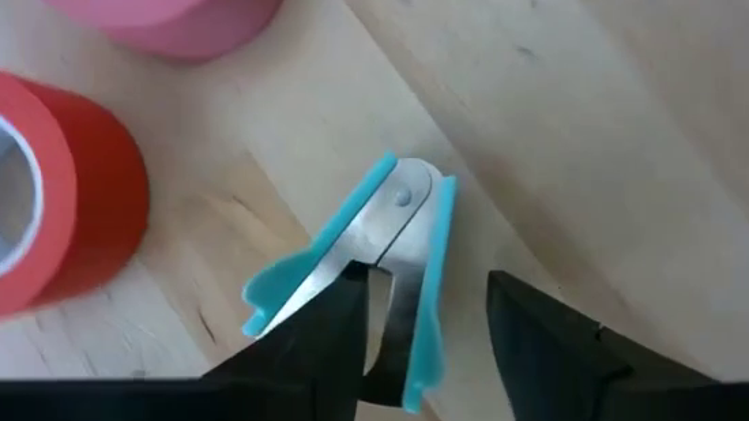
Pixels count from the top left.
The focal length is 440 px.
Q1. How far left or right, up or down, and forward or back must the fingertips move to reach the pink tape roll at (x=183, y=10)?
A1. You'd move 5.5 centimetres to the left, 6.4 centimetres up and 0.9 centimetres forward.

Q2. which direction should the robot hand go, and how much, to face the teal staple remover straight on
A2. Translate 1.1 centimetres to the left and 1.7 centimetres up.

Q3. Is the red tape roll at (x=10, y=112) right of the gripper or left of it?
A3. Hmm, left.

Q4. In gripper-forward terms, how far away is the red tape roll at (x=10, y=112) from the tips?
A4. 0.6 centimetres from the fingertips.

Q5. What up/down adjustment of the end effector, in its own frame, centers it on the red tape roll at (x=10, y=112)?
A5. The up/down move of the end effector in its own frame that lines it up with the red tape roll at (x=10, y=112) is 4.3 centimetres up.

